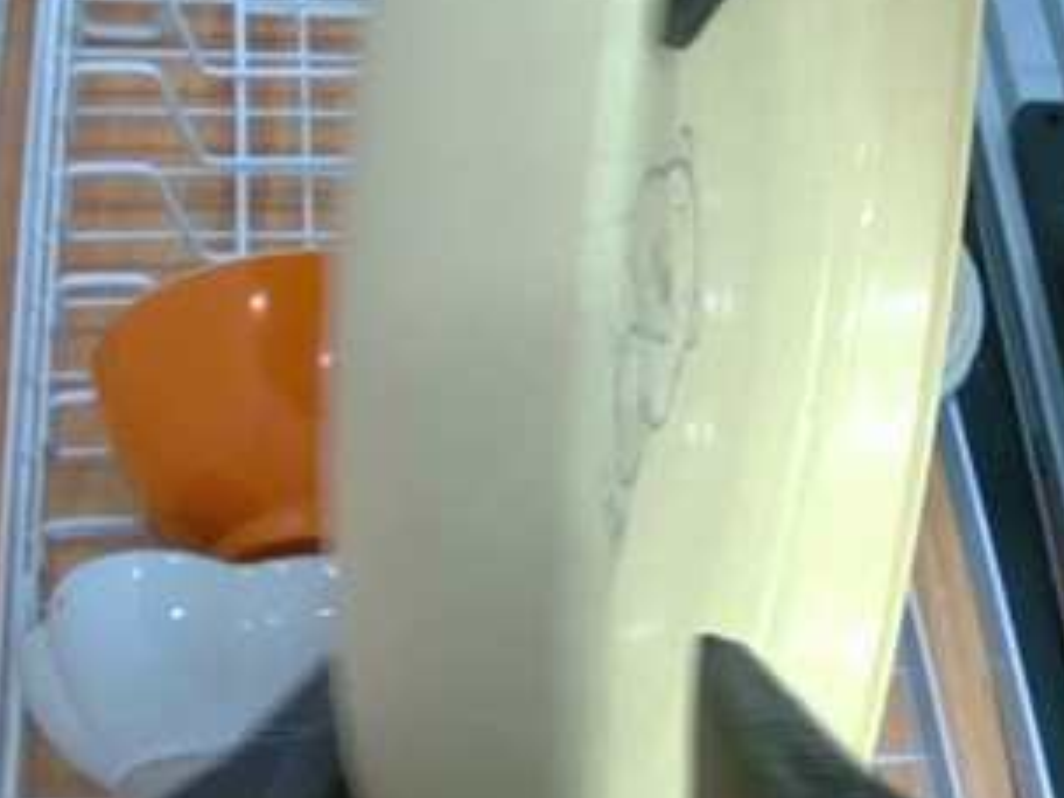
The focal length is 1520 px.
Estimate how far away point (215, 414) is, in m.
0.34
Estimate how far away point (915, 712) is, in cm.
45.1
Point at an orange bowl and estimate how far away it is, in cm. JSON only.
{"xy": [215, 358], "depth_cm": 34.3}
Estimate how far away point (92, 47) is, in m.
0.57
